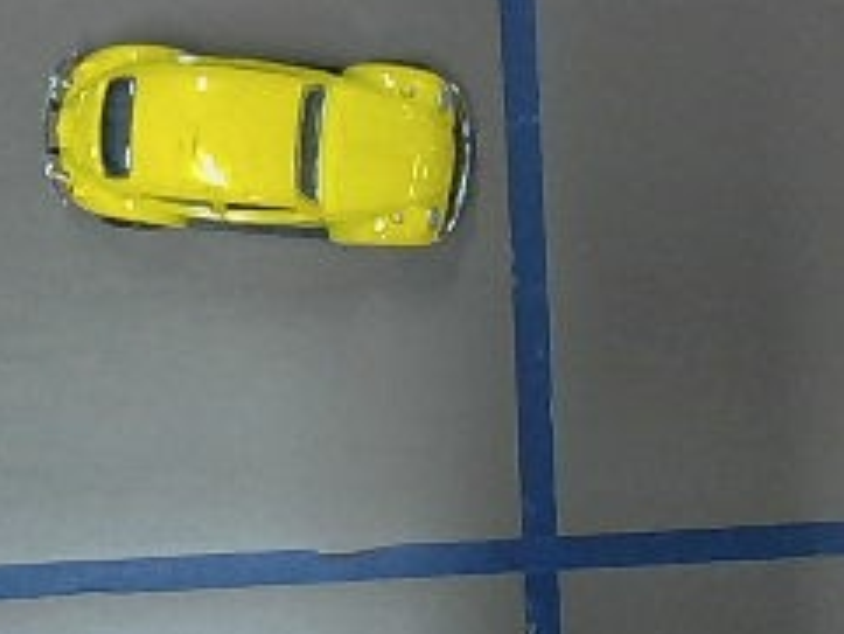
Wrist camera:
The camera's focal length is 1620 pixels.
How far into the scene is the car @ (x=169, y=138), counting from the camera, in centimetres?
42.1 centimetres
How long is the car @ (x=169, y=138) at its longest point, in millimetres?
114 millimetres
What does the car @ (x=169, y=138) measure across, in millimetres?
43 millimetres
